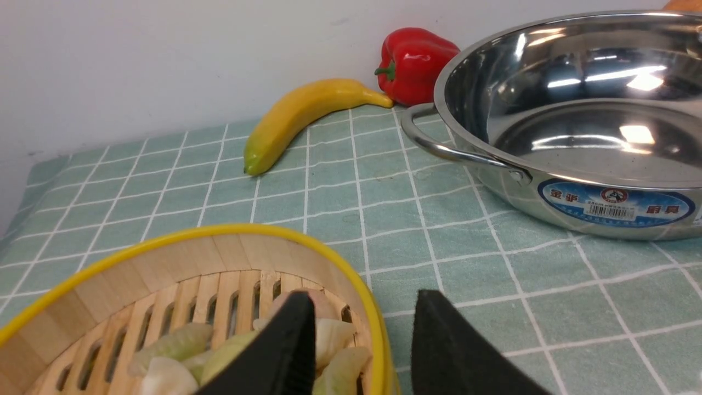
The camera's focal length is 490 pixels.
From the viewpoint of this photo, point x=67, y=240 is 0.417 m away.
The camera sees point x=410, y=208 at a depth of 0.376 m.
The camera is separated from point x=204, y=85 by 0.525 m.
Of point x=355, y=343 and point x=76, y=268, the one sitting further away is point x=76, y=268.
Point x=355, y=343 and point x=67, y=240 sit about 0.289 m from each other.
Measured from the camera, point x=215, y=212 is 0.415 m away.
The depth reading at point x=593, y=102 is 0.435 m.
